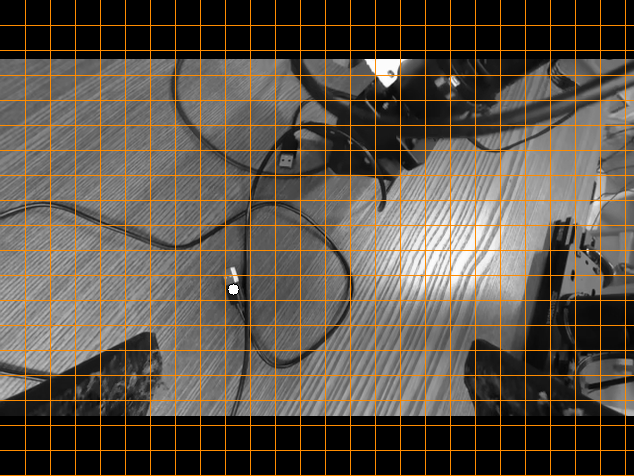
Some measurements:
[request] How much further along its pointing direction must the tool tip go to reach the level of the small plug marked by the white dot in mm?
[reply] 135
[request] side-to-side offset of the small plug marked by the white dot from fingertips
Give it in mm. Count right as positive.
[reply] -64
